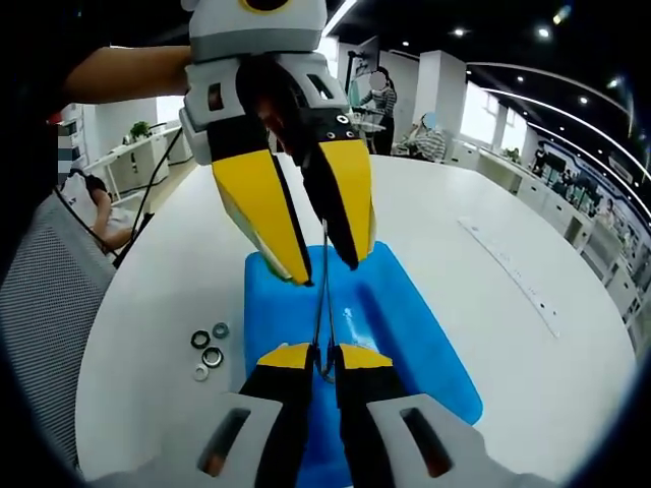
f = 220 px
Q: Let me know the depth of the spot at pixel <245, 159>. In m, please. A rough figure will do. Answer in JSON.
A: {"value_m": 0.07}
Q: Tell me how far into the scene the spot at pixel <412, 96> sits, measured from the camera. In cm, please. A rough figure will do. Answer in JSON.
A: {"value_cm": 330}
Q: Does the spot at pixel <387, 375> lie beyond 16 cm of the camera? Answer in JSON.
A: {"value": false}
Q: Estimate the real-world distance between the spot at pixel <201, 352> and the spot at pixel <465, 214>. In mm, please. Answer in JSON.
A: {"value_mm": 506}
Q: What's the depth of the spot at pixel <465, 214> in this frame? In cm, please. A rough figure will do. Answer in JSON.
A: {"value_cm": 40}
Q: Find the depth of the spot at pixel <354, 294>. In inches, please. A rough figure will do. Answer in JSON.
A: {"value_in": 8}
